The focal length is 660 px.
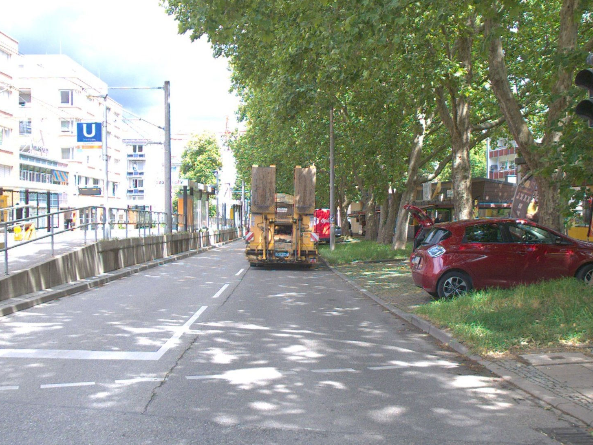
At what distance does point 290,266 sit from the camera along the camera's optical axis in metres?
24.8

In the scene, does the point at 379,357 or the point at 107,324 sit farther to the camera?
the point at 107,324

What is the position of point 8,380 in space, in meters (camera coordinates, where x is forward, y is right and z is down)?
(6.44, -2.83, 1.48)

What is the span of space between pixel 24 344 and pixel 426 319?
585 cm

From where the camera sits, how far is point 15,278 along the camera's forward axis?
11930 mm

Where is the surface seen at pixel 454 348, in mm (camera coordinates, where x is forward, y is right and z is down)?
(8620, 2058, 1562)

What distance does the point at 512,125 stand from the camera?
51.8 feet

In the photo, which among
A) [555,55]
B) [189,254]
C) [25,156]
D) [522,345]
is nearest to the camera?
[522,345]

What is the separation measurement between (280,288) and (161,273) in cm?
535

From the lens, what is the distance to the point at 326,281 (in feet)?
60.6

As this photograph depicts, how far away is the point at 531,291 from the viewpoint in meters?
10.2

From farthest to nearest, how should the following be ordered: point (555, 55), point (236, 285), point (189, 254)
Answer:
point (189, 254), point (236, 285), point (555, 55)

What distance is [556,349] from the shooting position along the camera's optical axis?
7906 millimetres

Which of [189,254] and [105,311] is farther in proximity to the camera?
[189,254]

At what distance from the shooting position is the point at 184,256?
2950 cm

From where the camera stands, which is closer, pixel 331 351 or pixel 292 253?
pixel 331 351

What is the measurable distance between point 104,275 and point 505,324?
1169 cm

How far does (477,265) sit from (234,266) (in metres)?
12.9

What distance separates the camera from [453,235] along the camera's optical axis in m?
12.8

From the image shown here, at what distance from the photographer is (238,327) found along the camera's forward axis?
10165mm

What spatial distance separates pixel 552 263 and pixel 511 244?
0.84 m

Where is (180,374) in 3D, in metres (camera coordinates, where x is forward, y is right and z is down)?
(6.92, -1.22, 1.52)

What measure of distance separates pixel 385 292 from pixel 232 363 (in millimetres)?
8205
